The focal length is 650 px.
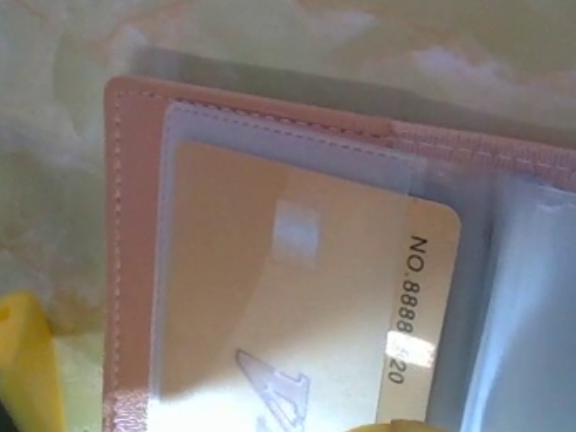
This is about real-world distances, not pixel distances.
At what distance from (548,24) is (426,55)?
19 millimetres

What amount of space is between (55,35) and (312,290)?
0.079m

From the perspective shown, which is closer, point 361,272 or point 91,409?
point 361,272

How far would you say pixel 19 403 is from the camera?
12.7 cm

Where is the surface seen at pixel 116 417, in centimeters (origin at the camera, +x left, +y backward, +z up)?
(3.8, -15.1, -4.5)

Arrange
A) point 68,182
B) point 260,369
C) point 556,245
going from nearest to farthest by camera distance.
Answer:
point 556,245, point 260,369, point 68,182

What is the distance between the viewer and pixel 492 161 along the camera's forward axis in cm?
9.6

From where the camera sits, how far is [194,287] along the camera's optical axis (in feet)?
0.431

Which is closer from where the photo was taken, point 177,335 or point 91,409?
point 177,335

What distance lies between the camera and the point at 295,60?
112 mm

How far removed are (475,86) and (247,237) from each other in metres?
0.050

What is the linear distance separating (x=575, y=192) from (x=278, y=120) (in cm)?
5.2

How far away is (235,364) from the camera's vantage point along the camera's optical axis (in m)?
0.129

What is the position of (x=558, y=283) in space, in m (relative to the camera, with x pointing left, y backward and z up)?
(-0.041, -0.093, -0.010)

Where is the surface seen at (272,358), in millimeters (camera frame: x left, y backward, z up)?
(3, -124, -27)

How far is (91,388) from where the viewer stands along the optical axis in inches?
6.21

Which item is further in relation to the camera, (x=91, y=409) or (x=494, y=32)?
(x=91, y=409)

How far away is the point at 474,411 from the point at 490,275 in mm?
24

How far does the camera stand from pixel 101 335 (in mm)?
152

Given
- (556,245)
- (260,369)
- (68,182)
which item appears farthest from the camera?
(68,182)

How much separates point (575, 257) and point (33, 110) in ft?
0.391

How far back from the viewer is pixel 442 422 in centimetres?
10.8

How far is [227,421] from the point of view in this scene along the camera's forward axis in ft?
0.438
